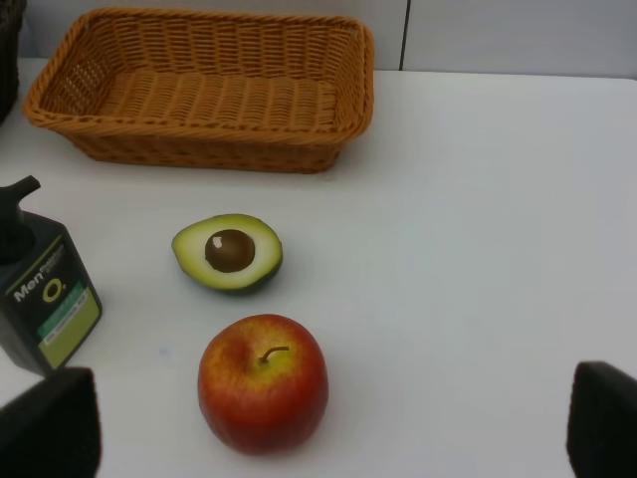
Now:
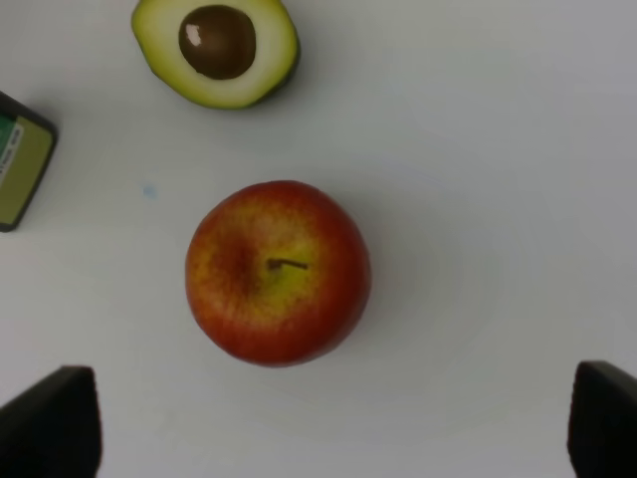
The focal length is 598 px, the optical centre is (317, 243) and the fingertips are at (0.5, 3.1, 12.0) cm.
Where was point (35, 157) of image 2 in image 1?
[86, 321]
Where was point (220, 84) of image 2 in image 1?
[228, 275]
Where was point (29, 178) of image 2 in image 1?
[78, 336]
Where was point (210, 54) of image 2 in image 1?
[225, 255]
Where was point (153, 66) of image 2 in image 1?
[184, 267]
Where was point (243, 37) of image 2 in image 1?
[247, 246]
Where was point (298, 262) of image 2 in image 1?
[283, 346]
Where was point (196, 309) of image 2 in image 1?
[206, 386]
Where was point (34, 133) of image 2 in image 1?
[91, 303]
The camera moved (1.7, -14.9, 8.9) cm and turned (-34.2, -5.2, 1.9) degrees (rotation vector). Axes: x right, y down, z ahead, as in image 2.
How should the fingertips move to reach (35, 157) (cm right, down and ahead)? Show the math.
Same point in image 1: (86, 321)
Lens distortion: small
Without the rotation = (86, 321) rotated by (34.2, 5.2, -1.9) degrees = (124, -47)
Parallax in y = -47 - 157 = -204 px
Pixels from centre = -47 - 243 = -290 px
Depth = (focal length * move down - pixels from centre * move ahead) / parallax = (598 * (-14.9) - (-290) * 8.9) / (-204) = (-8910.2 - (-2581)) / (-204) = -6329.2 / (-204) = 31.0 cm
Right of the camera ~ -14.4 cm
Down from the camera ~ -4.4 cm
From the fingertips = (right, down, depth) - fingertips = (-14.4, -4.4, 31.0) - (0.5, 3.1, 12.0) = (-14.9, -7.5, 19.0) cm
Between the fingers? no
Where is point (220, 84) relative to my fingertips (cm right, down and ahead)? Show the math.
Same point in image 1: (228, 275)
Lens distortion: small
Without the rotation = (228, 275) rotated by (34.2, 5.2, -1.9) degrees = (269, -114)
Parallax in y = -114 - 84 = -198 px
Pixels from centre = -114 - 243 = -357 px
Depth = (focal length * move down - pixels from centre * move ahead) / parallax = (598 * (-14.9) - (-357) * 8.9) / (-198) = (-8910.2 - (-3177.3)) / (-198) = -5732.9 / (-198) = 29.0 cm
Right of the camera = (x - centre x) * depth / focal length = (220 - 317) * 29.0 / 598 = -4.7 cm
Down from the camera = (y - centre y) * depth / focal length = (84 - 243) * 29.0 / 598 = -7.7 cm
From the fingertips = (right, down, depth) - fingertips = (-4.7, -7.7, 29.0) - (0.5, 3.1, 12.0) = (-5.2, -10.8, 17.0) cm
Between the fingers? no
